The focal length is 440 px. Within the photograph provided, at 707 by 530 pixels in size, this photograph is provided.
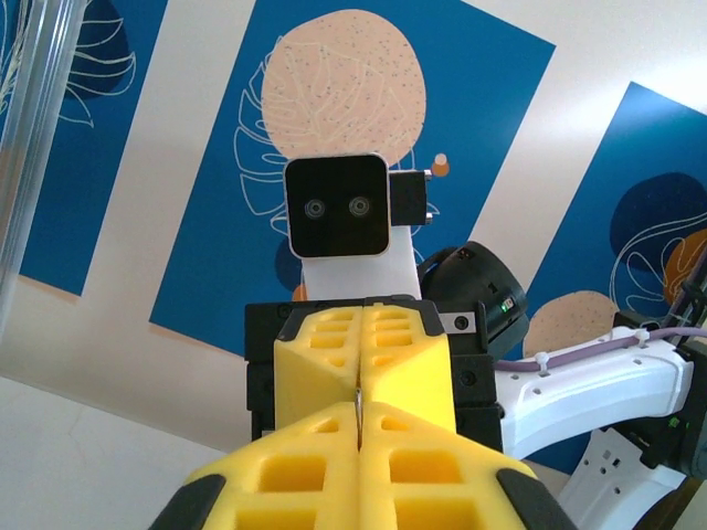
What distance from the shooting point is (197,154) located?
2.093 feet

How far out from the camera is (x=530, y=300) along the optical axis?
695mm

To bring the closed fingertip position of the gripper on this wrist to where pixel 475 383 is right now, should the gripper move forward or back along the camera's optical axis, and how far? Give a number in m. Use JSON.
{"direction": "forward", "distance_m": 0.080}

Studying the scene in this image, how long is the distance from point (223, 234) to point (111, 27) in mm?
324

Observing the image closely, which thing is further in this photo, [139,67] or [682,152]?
[682,152]

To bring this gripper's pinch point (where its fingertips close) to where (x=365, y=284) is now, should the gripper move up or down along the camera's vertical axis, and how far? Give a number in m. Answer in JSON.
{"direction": "up", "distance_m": 0.026}

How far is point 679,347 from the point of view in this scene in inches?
13.67

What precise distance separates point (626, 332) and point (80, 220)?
0.720 m

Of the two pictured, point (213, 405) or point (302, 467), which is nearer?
point (302, 467)

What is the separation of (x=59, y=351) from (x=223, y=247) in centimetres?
32.5

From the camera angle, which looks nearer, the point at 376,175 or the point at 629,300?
the point at 376,175

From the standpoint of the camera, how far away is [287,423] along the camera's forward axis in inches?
4.48

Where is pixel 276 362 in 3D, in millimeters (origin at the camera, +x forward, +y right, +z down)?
(120, -21, 27)

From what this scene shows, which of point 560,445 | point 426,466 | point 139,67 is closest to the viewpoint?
point 426,466

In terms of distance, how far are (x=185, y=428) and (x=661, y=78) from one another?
92.3 centimetres

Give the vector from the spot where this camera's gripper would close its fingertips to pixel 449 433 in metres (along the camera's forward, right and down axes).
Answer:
(-0.018, 0.015, -0.005)

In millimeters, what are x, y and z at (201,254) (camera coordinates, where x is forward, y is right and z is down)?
(669, -235, -15)

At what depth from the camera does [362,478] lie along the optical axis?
2.47 inches

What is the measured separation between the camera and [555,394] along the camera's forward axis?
12.23 inches

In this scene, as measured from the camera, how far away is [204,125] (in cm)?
63.0

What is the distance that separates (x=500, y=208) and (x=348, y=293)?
0.534 meters

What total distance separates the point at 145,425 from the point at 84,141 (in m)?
0.432

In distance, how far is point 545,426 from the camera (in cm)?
30.9

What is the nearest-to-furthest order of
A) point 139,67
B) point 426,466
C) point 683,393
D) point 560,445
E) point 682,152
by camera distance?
point 426,466 < point 683,393 < point 139,67 < point 682,152 < point 560,445

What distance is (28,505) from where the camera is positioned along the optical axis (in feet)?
1.555

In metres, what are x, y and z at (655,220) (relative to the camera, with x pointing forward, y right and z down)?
(0.672, 0.471, -0.069)

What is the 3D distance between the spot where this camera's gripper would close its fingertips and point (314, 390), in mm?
18
